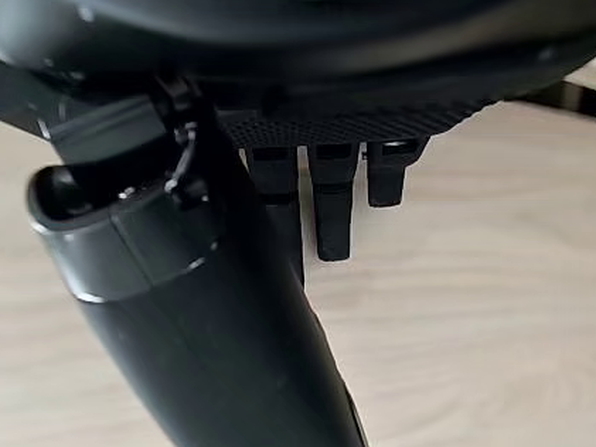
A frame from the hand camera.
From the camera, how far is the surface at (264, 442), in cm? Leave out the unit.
6.9

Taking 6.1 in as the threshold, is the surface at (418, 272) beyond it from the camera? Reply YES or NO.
YES.

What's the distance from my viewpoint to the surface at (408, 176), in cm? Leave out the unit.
20.5

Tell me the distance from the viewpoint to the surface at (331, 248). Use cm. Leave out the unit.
18.7

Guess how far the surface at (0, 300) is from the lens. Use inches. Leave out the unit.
5.7

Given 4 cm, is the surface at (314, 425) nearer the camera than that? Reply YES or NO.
NO.

